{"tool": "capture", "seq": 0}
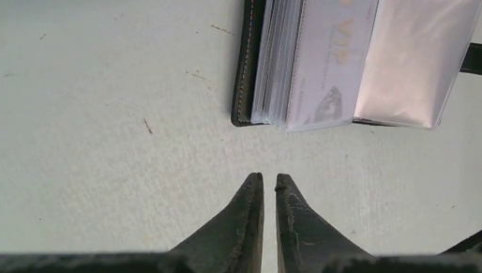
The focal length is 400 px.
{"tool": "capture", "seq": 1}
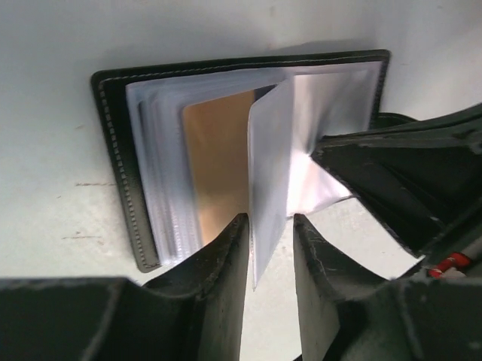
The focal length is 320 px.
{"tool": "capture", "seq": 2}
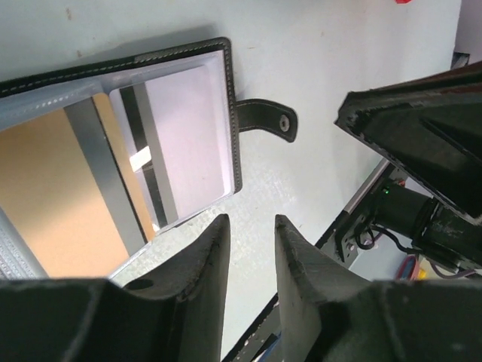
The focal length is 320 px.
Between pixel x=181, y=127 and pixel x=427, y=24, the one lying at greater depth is pixel x=427, y=24.
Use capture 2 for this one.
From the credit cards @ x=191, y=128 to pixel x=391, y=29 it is 259mm.
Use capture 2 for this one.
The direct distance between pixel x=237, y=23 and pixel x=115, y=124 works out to 96mm.
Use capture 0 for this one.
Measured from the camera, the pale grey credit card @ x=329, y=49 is 229mm away.
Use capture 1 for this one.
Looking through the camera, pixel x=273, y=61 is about 156mm away.
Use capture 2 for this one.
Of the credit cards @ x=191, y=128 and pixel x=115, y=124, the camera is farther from the credit cards @ x=191, y=128.
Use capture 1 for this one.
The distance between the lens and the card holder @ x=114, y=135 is 137mm.
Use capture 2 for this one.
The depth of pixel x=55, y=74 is 136mm.
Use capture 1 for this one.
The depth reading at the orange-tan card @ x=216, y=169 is 150mm.
